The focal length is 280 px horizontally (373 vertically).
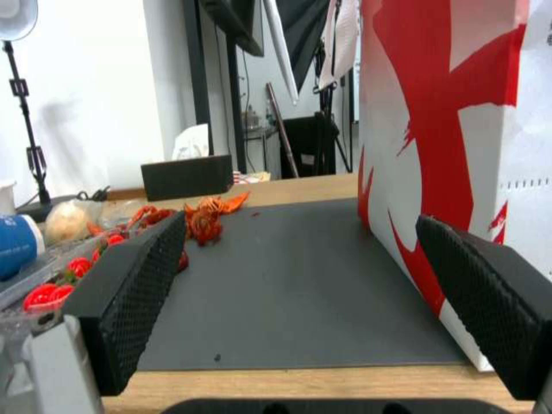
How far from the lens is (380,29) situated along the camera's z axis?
0.258 meters

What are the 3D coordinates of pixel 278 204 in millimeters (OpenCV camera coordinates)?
(4, -10, 600)

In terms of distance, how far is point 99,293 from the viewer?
0.240ft

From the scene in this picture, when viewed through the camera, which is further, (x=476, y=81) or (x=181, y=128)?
(x=181, y=128)

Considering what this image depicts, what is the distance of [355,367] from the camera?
200 mm

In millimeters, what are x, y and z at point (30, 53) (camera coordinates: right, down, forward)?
(-742, -358, 841)

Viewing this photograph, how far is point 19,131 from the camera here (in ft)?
2.945

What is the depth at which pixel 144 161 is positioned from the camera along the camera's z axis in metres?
0.824

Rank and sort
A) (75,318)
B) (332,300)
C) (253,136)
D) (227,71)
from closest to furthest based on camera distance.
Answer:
(75,318), (332,300), (227,71), (253,136)

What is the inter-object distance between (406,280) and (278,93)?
8.677 ft

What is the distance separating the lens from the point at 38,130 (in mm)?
890

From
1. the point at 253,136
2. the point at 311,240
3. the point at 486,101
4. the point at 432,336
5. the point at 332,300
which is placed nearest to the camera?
the point at 486,101

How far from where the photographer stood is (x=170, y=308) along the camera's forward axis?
0.294 metres

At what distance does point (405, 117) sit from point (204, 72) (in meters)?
0.839

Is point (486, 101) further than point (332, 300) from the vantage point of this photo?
No

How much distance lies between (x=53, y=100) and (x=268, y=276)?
3.017 ft

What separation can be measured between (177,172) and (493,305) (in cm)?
74.7

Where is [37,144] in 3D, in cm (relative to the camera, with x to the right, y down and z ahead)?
(-76.9, -16.2, 89.9)

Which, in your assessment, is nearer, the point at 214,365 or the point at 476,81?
the point at 476,81

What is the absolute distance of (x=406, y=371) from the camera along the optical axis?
0.628ft

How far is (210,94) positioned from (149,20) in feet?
1.050

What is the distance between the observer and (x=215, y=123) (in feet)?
3.778

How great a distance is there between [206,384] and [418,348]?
0.157 metres
